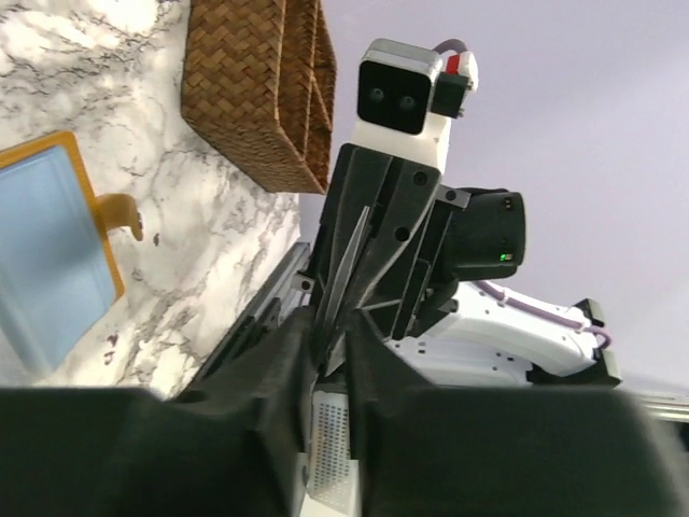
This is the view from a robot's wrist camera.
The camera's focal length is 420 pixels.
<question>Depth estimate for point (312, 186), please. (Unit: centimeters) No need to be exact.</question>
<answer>The camera is 51 cm from point (312, 186).</answer>
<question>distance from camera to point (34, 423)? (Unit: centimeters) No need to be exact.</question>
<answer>Its depth is about 3 cm.</answer>
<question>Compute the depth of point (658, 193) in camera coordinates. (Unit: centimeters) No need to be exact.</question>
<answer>Approximately 68 cm.</answer>
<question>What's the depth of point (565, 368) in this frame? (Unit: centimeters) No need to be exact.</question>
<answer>I'd say 44 cm.</answer>
